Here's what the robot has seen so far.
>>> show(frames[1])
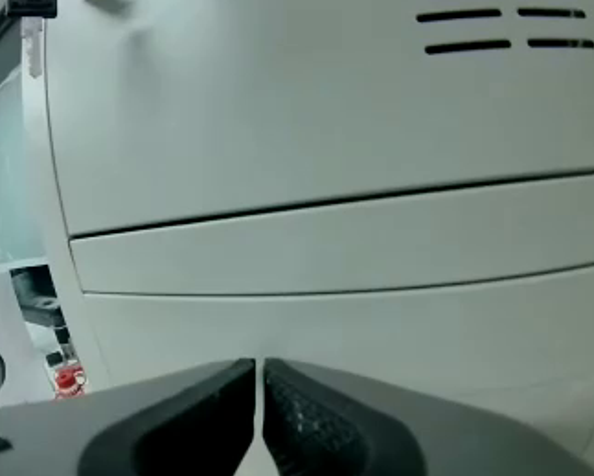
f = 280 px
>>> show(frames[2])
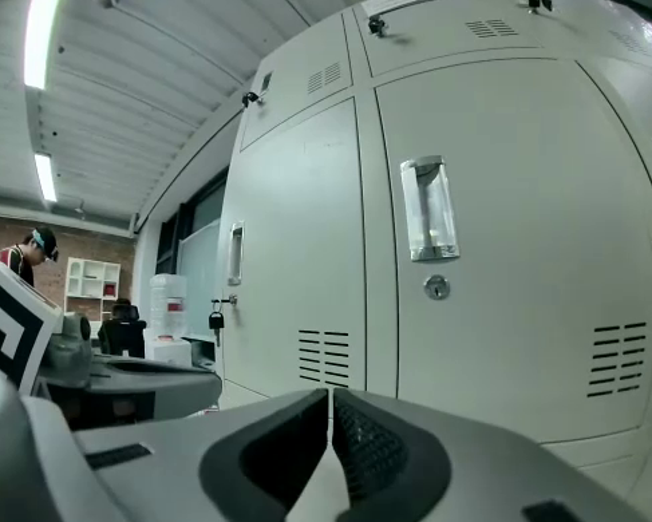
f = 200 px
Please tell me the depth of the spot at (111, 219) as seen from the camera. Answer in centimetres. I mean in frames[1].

roughly 10.9 cm

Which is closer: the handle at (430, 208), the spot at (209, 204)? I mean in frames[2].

the handle at (430, 208)

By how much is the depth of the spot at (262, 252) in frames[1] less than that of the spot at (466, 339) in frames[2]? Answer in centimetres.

3.8 cm

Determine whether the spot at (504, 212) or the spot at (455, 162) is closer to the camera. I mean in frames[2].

the spot at (504, 212)

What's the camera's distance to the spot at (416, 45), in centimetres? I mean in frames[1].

roughly 7.2 cm

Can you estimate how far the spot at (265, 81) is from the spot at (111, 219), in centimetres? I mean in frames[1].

roughly 9.0 cm

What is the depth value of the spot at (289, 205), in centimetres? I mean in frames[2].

roughly 27.1 cm

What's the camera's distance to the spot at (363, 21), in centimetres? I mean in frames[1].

roughly 7.3 cm

